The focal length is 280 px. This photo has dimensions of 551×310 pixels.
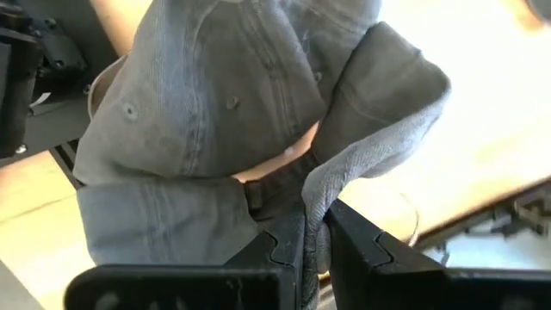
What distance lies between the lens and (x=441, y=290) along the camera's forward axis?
3.5 cm

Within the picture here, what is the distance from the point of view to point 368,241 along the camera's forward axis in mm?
67

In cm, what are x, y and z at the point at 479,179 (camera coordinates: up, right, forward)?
(-3.1, 28.7, 39.3)

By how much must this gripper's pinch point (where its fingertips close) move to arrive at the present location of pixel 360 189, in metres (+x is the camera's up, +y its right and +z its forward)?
(-0.023, 0.097, 0.255)

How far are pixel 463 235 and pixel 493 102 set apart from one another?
19.5 centimetres

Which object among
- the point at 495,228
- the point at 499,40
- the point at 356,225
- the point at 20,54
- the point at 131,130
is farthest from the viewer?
the point at 495,228

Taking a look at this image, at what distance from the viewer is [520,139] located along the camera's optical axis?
1.258 feet

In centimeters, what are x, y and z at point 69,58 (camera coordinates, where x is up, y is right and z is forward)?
(8.2, -17.2, 22.7)

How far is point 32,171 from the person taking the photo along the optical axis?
0.28m

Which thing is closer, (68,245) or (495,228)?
(68,245)

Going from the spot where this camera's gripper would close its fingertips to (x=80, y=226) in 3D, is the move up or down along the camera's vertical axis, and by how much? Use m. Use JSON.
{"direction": "down", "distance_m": 0.057}

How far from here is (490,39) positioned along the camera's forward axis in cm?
33.2

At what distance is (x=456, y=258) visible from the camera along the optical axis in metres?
0.42

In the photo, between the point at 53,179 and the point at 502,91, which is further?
the point at 502,91

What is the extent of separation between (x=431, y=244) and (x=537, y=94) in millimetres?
245

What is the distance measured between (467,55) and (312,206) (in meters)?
0.35

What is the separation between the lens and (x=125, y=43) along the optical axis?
0.27 meters

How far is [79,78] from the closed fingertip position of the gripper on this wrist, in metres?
0.25

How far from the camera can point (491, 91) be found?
0.35 meters

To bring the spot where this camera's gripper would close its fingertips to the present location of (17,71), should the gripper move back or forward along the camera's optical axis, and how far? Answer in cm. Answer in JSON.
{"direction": "forward", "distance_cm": 4.6}

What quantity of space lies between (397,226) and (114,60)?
39.6 cm

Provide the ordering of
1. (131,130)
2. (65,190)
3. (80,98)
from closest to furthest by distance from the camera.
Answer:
(131,130), (80,98), (65,190)

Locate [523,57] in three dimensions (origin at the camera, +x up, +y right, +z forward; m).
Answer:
(0.127, 0.307, 0.346)

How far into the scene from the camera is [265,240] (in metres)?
0.07

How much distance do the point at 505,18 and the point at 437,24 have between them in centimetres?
8.9

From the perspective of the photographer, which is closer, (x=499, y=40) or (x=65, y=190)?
(x=65, y=190)

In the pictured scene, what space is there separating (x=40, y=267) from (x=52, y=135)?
6.41 inches
